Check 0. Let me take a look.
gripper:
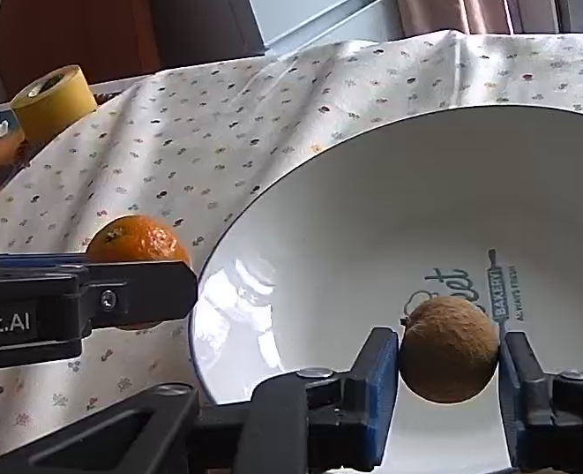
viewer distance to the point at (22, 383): 12.3 in
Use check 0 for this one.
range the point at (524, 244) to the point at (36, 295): 8.3 in
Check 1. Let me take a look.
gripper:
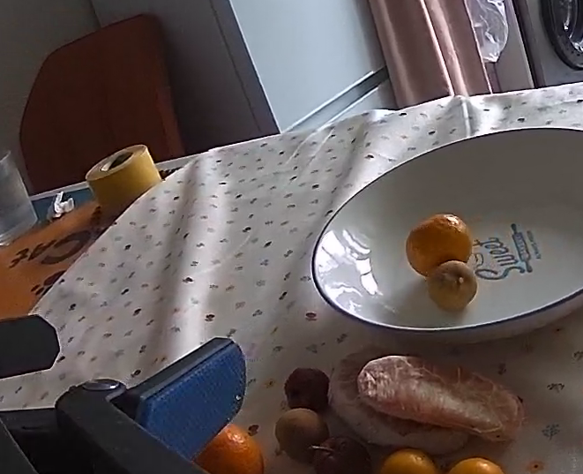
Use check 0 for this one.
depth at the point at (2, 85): 52.2 in
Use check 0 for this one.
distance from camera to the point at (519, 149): 11.6 in
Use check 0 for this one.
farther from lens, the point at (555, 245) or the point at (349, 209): the point at (349, 209)
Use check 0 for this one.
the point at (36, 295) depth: 5.2 in
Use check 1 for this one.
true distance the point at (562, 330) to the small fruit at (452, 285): 2.5 in
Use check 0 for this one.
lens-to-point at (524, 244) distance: 10.8 in
